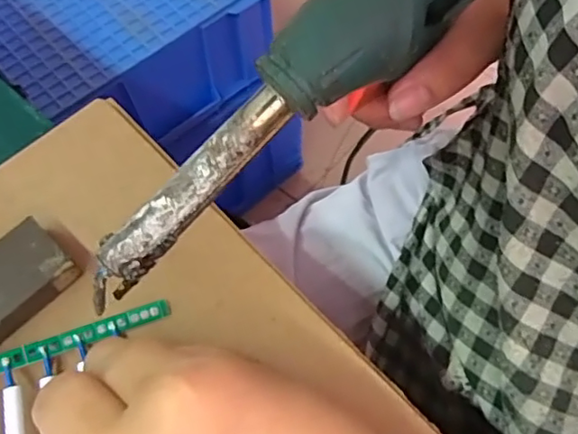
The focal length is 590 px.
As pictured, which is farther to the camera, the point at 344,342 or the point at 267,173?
the point at 267,173

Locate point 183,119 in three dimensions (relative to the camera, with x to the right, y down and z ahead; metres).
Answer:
(-0.151, -0.140, 0.845)

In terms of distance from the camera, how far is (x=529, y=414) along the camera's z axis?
233 millimetres

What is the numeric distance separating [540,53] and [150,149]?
169 millimetres

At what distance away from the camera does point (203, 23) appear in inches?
29.49

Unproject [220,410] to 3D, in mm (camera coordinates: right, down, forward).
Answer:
(-17, 48, 148)

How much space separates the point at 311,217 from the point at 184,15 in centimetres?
44.2

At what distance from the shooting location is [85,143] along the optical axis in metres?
0.273

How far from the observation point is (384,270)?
397 millimetres

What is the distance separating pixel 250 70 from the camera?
89.2 cm

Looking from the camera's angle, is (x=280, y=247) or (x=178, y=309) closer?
(x=178, y=309)

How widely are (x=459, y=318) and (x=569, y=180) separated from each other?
0.123m

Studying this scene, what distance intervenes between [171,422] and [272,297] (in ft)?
0.321

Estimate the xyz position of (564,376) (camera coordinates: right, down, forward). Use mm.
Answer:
(108, 63, 230)

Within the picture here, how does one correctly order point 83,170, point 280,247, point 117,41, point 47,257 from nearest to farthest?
point 47,257 < point 83,170 < point 280,247 < point 117,41

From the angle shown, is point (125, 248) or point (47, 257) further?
point (47, 257)

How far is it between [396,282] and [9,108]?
23.7 centimetres

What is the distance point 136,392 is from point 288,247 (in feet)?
0.858

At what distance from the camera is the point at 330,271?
0.407m

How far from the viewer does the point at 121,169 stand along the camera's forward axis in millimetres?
268

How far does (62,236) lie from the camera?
250 mm

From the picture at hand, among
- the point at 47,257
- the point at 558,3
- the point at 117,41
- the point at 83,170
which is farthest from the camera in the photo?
the point at 117,41

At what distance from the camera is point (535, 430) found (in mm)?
234
